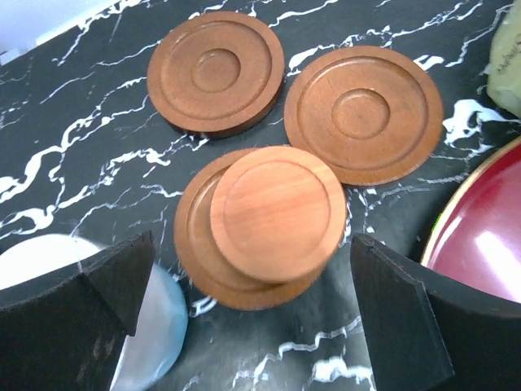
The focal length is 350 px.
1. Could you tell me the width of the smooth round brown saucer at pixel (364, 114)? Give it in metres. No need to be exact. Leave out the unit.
0.11
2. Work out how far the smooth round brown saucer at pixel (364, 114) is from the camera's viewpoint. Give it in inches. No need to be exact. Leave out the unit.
10
